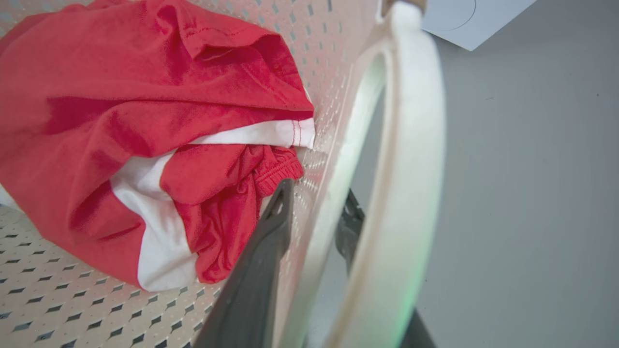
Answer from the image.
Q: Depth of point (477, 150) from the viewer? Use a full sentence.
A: The estimated depth of point (477, 150) from the camera is 23.9 centimetres.
